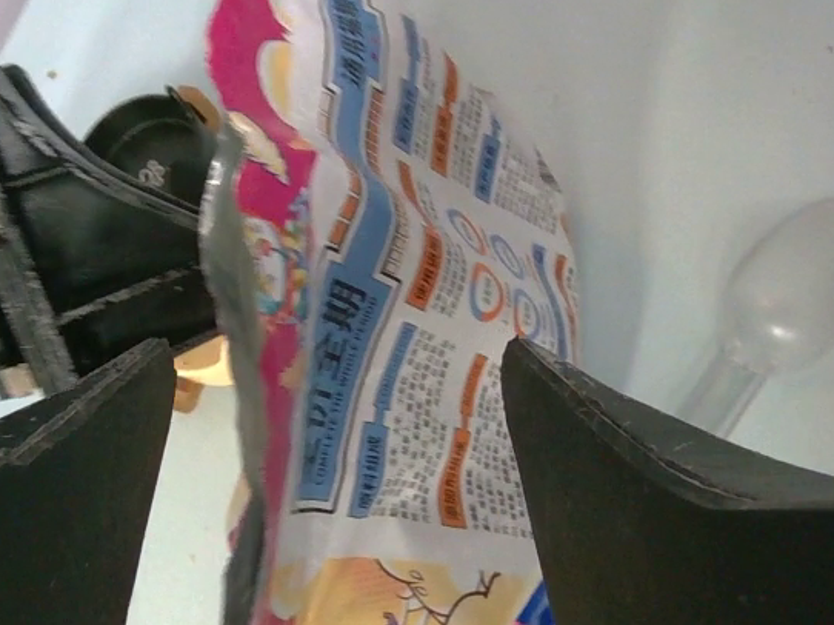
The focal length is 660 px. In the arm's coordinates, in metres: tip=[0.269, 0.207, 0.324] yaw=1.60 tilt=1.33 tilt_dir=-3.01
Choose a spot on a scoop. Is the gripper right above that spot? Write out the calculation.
Scoop: pixel (797, 282)
Going straight down, the gripper lands at: (455, 447)
Gap right in the image ≈ 0.180 m
Gap up in the image ≈ 0.116 m
Image right, in the arm's axes = (cos(yaw), sin(yaw)) = (cos(1.60), sin(1.60)) = (-0.029, 1.000)
Image up, in the arm's axes = (-sin(yaw), cos(yaw)) = (-1.000, -0.029)
Move = gap right × image right + gap up × image up = 0.180 × (-0.029, 1.000) + 0.116 × (-1.000, -0.029) = (-0.121, 0.177) m
Goal = tip + move = (0.269, 0.207) + (-0.121, 0.177) = (0.148, 0.384) m
Distance to move = √((-0.121)² + 0.177²) = 0.214 m
Lined up (within 0.02 m)? 0.214 ≥ 0.02, so no
